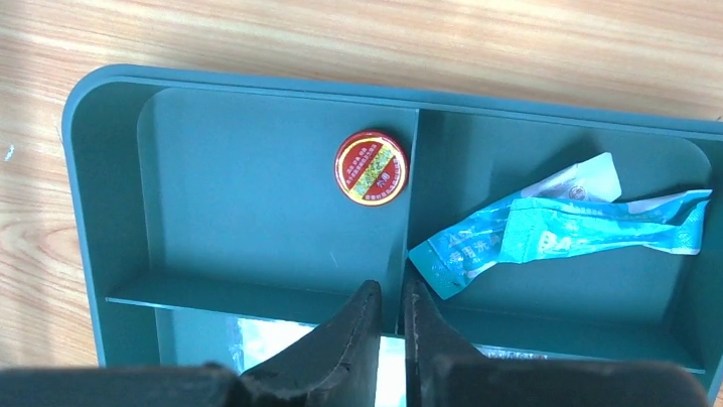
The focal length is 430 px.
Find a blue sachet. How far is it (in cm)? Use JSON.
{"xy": [567, 227], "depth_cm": 13.9}
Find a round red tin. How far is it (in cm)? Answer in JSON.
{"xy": [370, 168], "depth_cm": 14.2}
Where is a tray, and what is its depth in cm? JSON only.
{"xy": [104, 151], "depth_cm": 14.2}
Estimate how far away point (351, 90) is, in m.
0.119
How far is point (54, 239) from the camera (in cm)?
17.3
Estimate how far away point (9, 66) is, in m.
0.153
